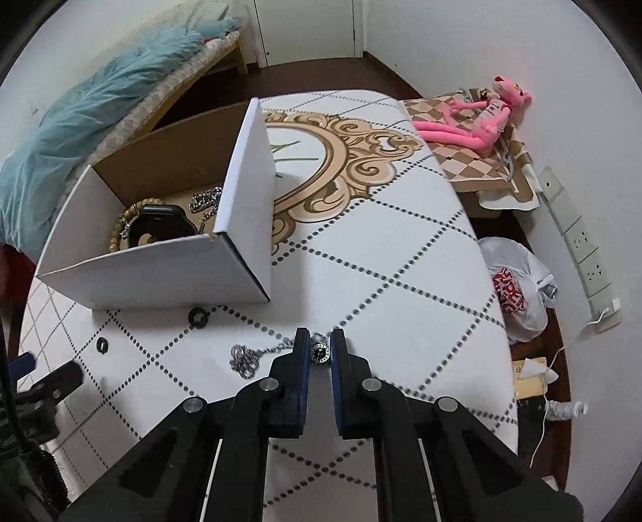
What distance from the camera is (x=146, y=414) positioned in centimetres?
11.3

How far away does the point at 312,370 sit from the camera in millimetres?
125

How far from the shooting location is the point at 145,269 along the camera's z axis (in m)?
0.097

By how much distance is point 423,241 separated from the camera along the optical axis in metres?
0.155

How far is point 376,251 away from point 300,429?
116mm

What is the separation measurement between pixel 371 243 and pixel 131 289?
0.506 ft

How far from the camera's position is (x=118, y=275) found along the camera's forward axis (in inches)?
3.90

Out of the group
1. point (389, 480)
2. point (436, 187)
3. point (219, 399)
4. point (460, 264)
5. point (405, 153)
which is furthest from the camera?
point (405, 153)

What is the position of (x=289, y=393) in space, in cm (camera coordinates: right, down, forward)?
(-1.0, 4.2, 7.9)

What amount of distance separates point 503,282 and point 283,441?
20.23 inches

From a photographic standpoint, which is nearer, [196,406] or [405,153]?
[196,406]

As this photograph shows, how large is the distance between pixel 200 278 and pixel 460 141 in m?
0.714

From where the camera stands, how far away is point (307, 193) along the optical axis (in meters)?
0.182

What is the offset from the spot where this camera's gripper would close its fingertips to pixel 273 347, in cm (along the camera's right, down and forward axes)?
(-2.6, 0.5, 0.3)

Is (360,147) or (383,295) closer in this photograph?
(383,295)

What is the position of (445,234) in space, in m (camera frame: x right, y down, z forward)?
(0.089, -0.027, 0.156)

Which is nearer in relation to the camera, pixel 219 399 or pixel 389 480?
pixel 389 480

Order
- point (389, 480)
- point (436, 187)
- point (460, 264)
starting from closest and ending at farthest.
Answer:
point (389, 480)
point (460, 264)
point (436, 187)

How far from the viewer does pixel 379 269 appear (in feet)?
0.487

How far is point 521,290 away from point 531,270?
0.095 meters

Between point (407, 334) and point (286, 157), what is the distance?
0.580 feet

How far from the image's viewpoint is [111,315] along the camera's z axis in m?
0.147

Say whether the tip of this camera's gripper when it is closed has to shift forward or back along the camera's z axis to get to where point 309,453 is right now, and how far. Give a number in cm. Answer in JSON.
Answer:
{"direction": "back", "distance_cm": 2.5}

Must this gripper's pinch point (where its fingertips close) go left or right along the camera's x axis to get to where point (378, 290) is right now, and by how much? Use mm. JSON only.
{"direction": "right", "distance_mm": 34}

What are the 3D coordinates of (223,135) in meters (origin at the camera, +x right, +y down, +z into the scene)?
(-0.072, -0.103, 0.155)

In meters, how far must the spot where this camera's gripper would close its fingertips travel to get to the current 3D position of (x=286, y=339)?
0.020

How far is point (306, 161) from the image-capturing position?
201 mm
